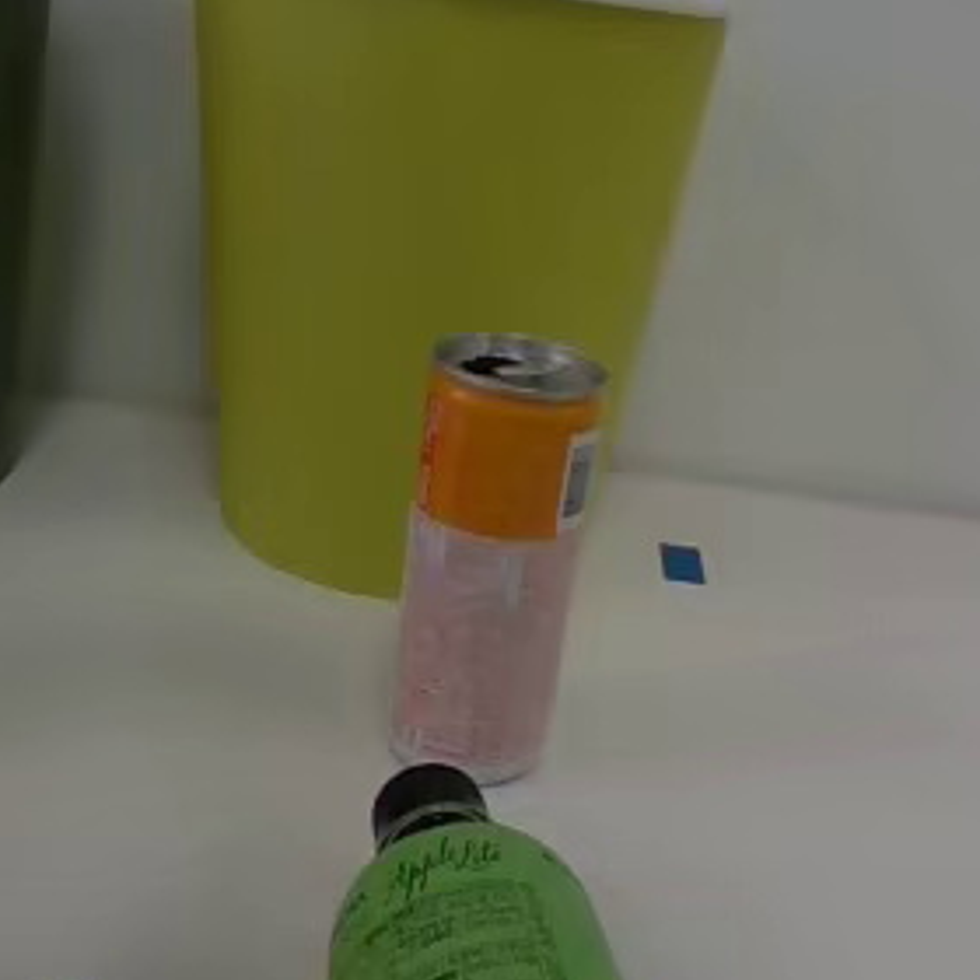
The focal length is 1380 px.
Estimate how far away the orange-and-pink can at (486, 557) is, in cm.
41.0
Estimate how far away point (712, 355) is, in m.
0.68
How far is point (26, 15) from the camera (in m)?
0.48
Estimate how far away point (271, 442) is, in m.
0.52
